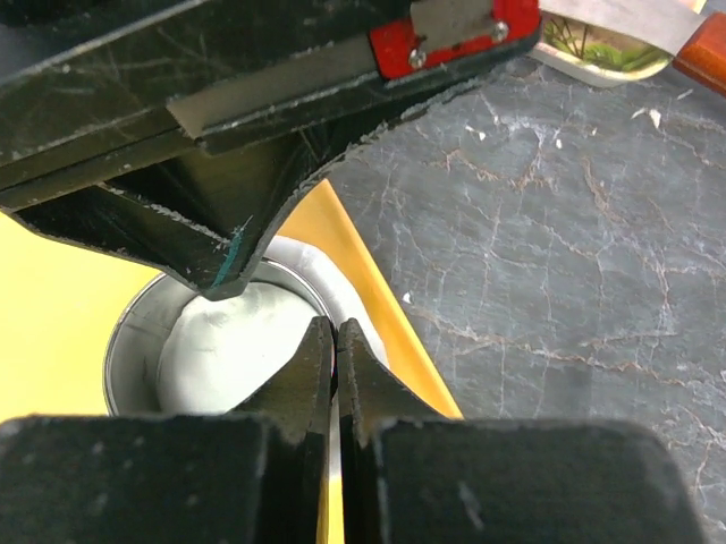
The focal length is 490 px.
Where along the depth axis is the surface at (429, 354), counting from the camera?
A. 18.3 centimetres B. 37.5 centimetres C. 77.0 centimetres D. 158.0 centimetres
A. 18.3 centimetres
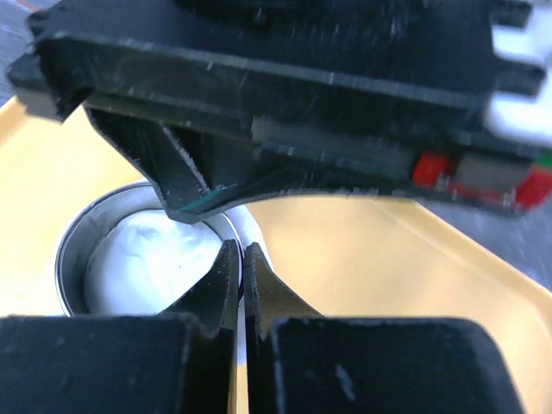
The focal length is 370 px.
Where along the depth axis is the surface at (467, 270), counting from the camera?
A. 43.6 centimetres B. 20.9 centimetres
B. 20.9 centimetres
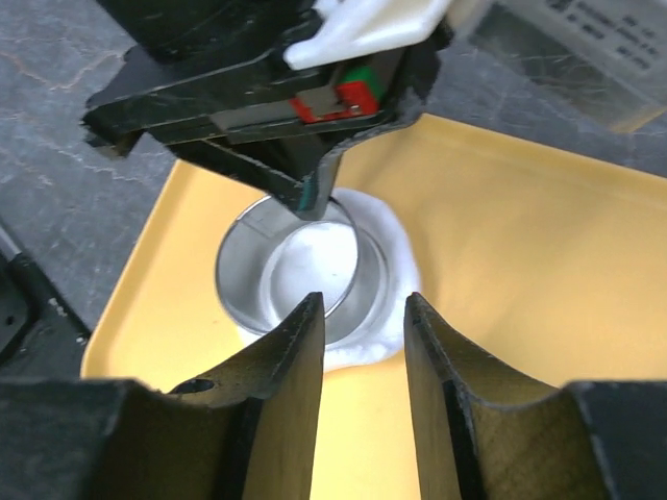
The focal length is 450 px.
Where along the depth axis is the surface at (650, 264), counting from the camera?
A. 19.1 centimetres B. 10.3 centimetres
A. 19.1 centimetres
